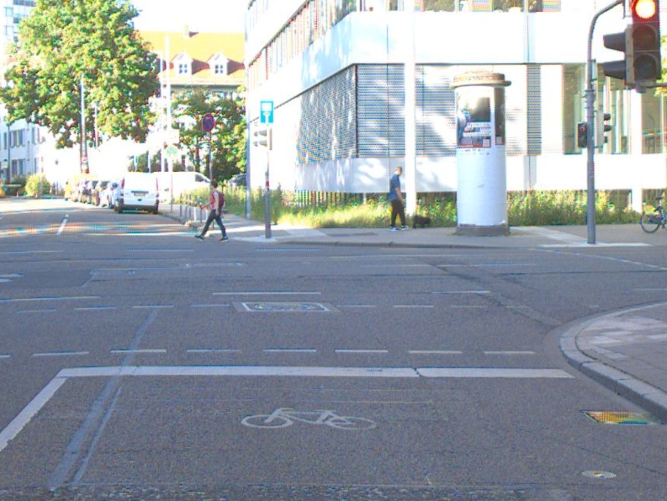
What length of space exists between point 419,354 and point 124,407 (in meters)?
3.82

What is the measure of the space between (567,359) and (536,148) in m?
36.2

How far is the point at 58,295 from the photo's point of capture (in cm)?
1870

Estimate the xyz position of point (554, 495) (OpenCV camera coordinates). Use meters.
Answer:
(1.13, 1.19, 7.03)

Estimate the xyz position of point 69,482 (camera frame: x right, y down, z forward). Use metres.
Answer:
(-1.38, 1.15, 7.13)

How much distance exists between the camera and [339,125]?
51333 mm

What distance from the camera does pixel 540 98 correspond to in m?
47.9

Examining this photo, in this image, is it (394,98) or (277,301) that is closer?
(277,301)

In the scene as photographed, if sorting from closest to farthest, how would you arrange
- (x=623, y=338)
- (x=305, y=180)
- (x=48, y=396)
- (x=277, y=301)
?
(x=48, y=396) → (x=623, y=338) → (x=277, y=301) → (x=305, y=180)

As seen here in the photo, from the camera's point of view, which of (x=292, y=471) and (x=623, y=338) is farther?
(x=623, y=338)

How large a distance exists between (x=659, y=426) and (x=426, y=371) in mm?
2767

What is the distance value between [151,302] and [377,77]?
101 ft

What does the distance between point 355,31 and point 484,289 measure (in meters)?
28.6

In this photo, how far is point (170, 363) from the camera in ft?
38.2

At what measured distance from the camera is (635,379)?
10788 mm

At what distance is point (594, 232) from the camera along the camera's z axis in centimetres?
3376

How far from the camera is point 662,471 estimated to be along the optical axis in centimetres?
767

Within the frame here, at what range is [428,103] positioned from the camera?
155ft

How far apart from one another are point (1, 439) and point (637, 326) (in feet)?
26.5

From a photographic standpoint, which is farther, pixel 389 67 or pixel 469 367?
pixel 389 67

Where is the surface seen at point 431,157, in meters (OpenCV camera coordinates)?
(3.42, -3.10, 47.29)

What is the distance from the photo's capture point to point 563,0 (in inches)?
1881

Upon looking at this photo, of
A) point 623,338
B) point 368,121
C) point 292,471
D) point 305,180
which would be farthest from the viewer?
point 305,180
